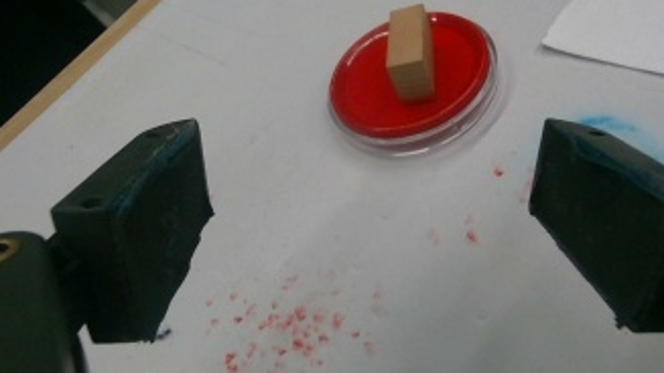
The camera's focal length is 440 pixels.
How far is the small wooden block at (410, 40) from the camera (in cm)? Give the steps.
Actual span ≈ 4.0 cm
Edges: (410, 7), (410, 100)
Span in pixels = 100 − 7 = 93 px
Depth = focal length × actual span ÷ span in pixels = 440 × 4.0 ÷ 93 = 18.9 cm
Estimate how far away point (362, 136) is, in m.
0.196
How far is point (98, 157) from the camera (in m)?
0.295
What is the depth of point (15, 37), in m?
1.396
